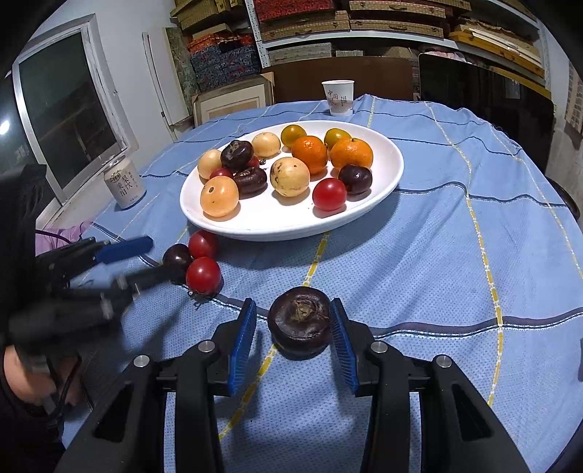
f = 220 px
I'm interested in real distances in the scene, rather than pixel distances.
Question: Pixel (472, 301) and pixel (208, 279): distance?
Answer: Approximately 19.7 cm.

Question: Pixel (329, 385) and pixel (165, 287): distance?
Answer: Approximately 16.6 cm.

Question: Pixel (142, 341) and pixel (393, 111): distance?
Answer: Approximately 61.5 cm.

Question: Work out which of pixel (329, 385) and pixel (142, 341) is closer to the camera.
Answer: Should be pixel (329, 385).

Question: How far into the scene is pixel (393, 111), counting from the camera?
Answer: 42.6 cm or so.

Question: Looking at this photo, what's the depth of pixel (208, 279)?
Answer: Maybe 15.9 cm.

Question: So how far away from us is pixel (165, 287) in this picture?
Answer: It's roughly 18.7 cm from the lens.

